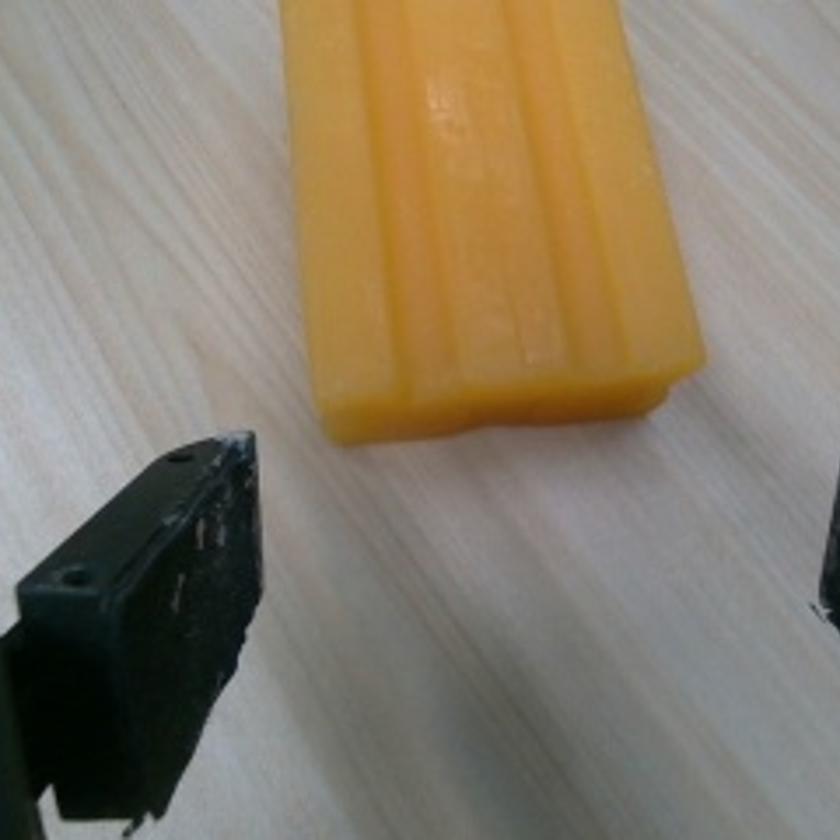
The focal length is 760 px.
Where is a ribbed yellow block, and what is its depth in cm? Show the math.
Location: (498, 295)
Opposite edges: (299, 224), (658, 188)
Size in pixels = √((658 - 299)² + (224 - 188)²) = 361 px
Real size ≈ 6.8 cm
Distance from the camera = focal length × real size / size in pixels = 760 × 6.8 / 361 = 14.3 cm
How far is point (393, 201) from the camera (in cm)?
14.0
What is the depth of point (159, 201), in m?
0.170
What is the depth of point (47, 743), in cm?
6.6
